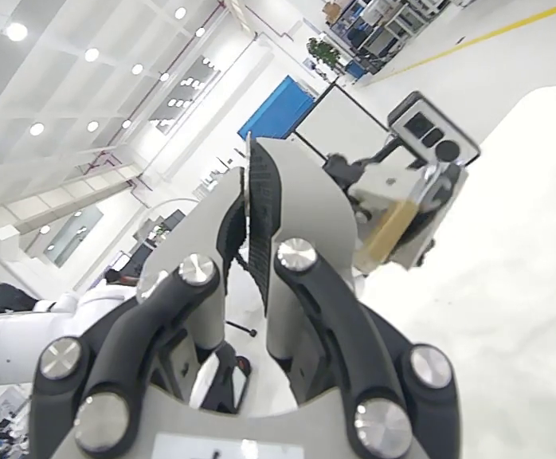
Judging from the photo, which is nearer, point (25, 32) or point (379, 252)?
point (379, 252)

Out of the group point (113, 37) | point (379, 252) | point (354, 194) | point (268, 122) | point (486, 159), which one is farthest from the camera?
point (113, 37)

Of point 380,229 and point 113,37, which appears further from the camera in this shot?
point 113,37

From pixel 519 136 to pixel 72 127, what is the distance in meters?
6.154

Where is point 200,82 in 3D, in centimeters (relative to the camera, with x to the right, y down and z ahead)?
(-129.9, -256.4, 624.6)

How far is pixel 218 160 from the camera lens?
6162mm

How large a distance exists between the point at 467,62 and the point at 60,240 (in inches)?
237.75

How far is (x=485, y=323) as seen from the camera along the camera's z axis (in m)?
0.420

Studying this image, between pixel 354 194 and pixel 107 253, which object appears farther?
pixel 107 253

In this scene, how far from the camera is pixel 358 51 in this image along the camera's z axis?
234.60 inches

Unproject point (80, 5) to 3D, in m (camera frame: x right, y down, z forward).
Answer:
(-2.242, -2.551, 3.737)

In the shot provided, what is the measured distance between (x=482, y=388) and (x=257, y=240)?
0.343 meters

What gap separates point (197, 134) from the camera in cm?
614.3

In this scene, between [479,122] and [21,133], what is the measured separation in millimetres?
5095

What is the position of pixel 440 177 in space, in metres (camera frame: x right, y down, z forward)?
(0.075, -0.025, 0.184)

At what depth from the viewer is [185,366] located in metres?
0.089

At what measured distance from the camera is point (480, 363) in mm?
394

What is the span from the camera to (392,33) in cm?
577.2

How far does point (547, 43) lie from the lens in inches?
97.31

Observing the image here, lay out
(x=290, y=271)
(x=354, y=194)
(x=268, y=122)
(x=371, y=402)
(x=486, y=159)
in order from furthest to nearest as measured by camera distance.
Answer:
(x=268, y=122) → (x=486, y=159) → (x=354, y=194) → (x=290, y=271) → (x=371, y=402)

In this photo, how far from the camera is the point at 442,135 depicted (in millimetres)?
286

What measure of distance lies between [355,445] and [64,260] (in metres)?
6.769

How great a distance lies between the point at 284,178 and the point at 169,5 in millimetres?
6295
